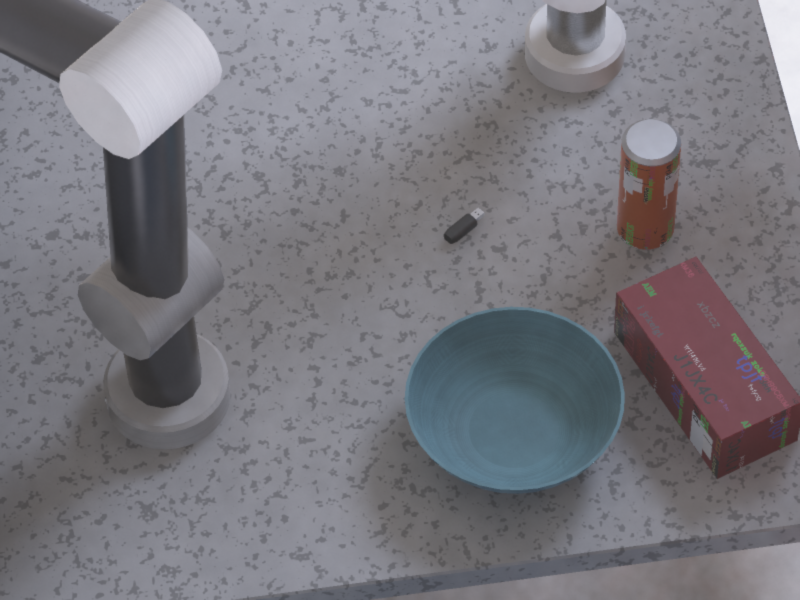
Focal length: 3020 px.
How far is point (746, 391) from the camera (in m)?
2.61
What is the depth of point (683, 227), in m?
2.79
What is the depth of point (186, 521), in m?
2.62
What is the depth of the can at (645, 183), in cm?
270.8
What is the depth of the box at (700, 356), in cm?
268.0
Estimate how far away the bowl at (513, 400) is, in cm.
261.8
